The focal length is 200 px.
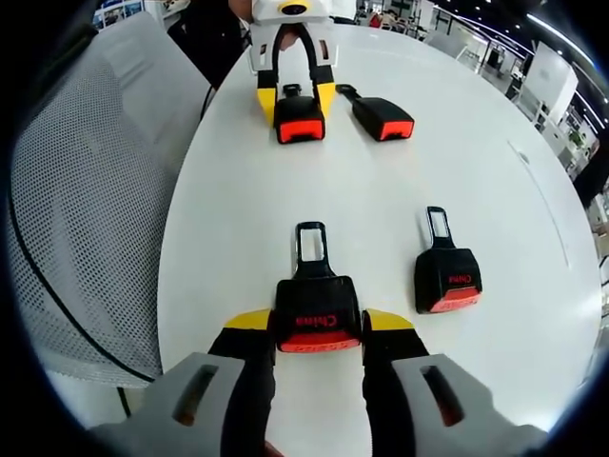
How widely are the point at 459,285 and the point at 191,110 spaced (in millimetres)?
389

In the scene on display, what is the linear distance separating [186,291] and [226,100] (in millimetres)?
296

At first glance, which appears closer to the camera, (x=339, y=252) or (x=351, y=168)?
(x=339, y=252)

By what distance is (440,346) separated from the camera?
120mm

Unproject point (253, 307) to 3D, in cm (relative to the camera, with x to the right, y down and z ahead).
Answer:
(-4.2, 5.8, 13.5)

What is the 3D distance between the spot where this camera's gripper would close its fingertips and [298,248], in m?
0.056

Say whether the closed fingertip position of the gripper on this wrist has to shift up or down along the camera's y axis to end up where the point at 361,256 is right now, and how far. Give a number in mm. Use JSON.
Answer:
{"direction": "up", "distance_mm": 39}

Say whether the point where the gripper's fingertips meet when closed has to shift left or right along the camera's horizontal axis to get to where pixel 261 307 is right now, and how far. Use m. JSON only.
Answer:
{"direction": "left", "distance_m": 0.040}

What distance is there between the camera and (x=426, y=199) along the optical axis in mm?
183

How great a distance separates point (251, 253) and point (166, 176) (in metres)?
0.157

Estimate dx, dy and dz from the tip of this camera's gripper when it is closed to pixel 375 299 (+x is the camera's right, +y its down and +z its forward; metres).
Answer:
(0.044, -0.008, 0.015)

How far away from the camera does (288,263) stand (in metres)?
0.151

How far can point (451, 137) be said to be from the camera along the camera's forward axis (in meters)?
0.232

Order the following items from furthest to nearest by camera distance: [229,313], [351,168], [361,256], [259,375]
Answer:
[351,168] → [361,256] → [229,313] → [259,375]

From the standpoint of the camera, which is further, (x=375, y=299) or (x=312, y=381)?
(x=375, y=299)

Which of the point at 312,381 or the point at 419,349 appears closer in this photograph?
the point at 419,349

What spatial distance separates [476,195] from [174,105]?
1.419ft

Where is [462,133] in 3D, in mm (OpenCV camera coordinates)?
(254, -158, 239)

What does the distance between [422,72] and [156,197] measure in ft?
2.107

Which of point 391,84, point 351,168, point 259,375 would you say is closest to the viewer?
point 259,375

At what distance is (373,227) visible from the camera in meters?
0.167

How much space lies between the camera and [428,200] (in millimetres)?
183

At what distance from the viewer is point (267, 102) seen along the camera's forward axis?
18.9 centimetres

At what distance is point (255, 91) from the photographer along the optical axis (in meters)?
0.273

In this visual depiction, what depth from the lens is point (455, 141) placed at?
22.9 cm

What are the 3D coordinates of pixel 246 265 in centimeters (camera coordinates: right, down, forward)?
(-5.0, 2.9, 14.9)

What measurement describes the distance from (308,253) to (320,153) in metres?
0.111
